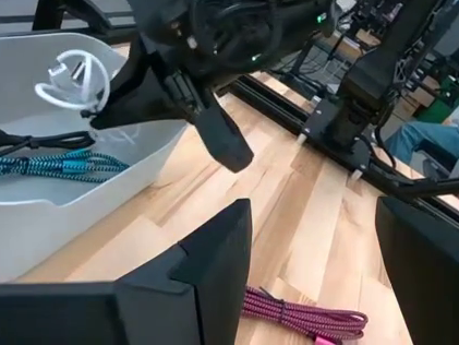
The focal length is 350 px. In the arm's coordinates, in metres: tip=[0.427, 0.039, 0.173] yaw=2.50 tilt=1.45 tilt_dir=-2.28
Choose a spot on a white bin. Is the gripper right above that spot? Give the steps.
White bin: pixel (5, 219)
Spot straight below the gripper: below the picture
Offset right in the picture ≈ -0.109 m
Offset up in the picture ≈ 0.054 m
Picture right, in the arm's axes = (cos(yaw), sin(yaw)) = (cos(2.50), sin(2.50)) = (-0.801, 0.598)
Picture up, in the arm's axes = (-sin(yaw), cos(yaw)) = (-0.598, -0.801)
Move = offset right · picture right + offset up · picture up = -0.109 · (-0.801, 0.598) + 0.054 · (-0.598, -0.801) = (0.055, -0.108) m
Goal = tip + move = (0.427, 0.039) + (0.055, -0.108) = (0.482, -0.069) m
Length of the move = √(0.055² + (-0.108)²) = 0.121 m
Lined up (within 0.02 m)? 0.121 ≥ 0.02, so no
